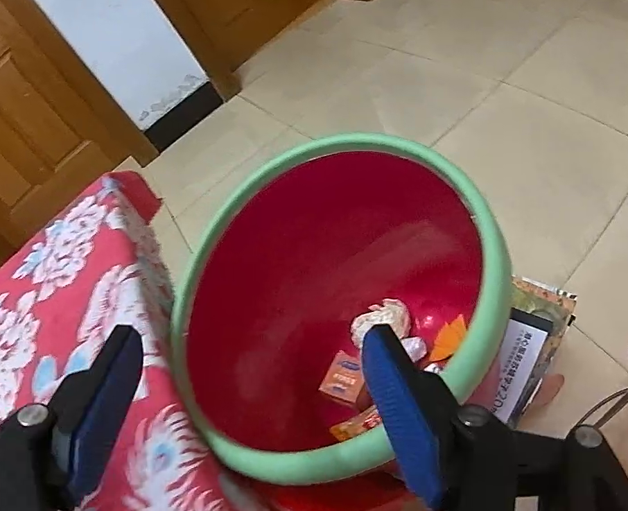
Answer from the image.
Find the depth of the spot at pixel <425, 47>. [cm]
135.0 cm
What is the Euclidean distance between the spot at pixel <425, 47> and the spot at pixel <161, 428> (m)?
1.488 m
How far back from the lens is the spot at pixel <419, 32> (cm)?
143.0 cm
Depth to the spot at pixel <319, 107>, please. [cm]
138.1 cm
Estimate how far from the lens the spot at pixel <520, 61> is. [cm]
110.6 cm
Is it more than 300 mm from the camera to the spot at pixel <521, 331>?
yes
